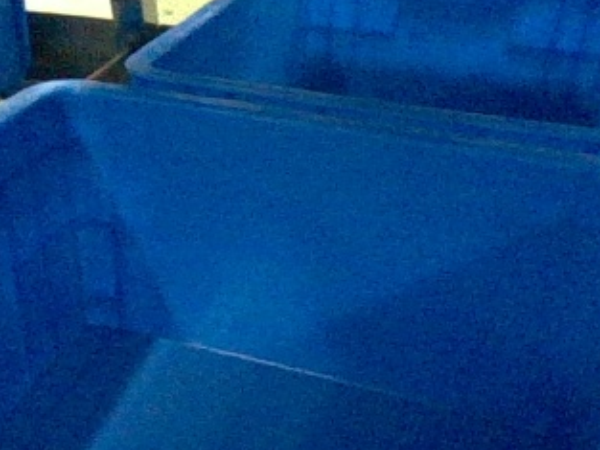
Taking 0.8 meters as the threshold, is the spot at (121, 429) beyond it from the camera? No.
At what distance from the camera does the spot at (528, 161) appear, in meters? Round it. 0.38 meters.
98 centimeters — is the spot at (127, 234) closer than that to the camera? Yes.
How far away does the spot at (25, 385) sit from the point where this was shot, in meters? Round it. 0.42 meters.
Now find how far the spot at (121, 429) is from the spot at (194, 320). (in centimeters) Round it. 8 centimeters.
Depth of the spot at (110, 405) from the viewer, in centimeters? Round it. 43 centimeters.
